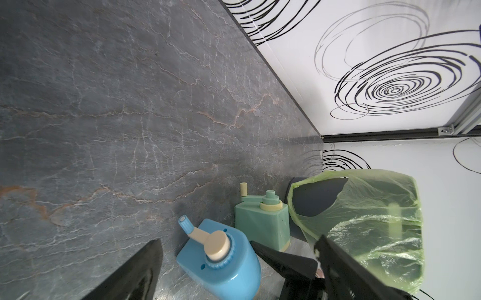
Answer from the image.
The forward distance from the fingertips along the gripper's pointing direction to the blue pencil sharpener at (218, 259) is 4 cm.
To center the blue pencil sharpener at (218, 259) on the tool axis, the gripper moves 2 cm left and 7 cm down.
